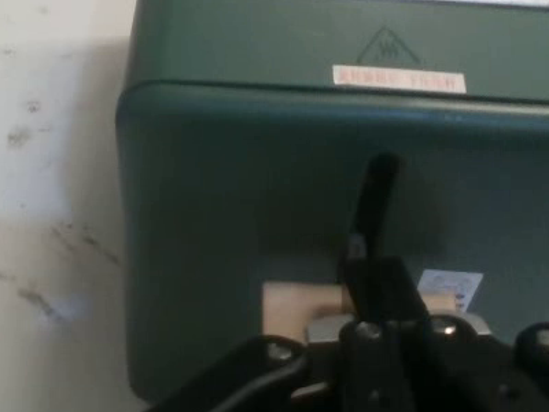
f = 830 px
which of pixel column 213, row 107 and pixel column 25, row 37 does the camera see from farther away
Pixel column 25, row 37.
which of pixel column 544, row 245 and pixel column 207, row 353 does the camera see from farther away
Pixel column 207, row 353.
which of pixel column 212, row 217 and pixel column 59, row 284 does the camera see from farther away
Pixel column 59, row 284.
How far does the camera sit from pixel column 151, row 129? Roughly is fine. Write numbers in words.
Nineteen centimetres.
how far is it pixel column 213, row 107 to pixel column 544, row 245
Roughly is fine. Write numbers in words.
Nine centimetres.
